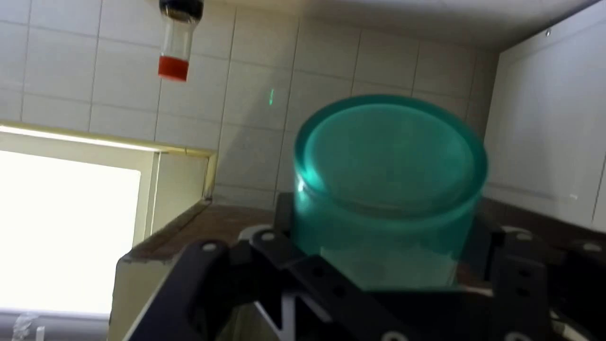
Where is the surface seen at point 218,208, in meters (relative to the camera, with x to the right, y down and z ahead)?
(-0.147, 0.062, 0.583)

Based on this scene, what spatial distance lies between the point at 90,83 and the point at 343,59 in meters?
0.424

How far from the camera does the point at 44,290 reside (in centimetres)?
63.7

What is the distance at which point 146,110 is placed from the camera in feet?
1.911

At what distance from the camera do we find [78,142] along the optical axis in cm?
59.7

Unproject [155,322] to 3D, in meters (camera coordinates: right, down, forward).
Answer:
(-0.035, 0.035, 0.082)

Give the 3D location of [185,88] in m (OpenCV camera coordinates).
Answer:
(-0.203, -0.141, 0.587)

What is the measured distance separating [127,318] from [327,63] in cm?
48.5

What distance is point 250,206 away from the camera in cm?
63.0

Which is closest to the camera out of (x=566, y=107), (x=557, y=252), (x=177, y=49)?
(x=557, y=252)

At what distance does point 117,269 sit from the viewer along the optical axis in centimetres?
29.3

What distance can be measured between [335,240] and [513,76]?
0.595 m

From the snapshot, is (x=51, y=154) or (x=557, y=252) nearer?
(x=557, y=252)

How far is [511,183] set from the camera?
57.3 centimetres

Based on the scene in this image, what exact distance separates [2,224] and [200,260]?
2.346ft

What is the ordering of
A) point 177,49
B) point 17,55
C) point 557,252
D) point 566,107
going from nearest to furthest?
point 557,252, point 177,49, point 566,107, point 17,55

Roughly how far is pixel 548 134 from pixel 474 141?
0.466 meters

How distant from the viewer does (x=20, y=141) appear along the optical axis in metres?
0.586

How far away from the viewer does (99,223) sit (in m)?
0.634

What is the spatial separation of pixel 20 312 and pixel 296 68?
0.663m

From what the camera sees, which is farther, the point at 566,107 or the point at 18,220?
the point at 18,220

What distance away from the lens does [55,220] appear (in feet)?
2.042
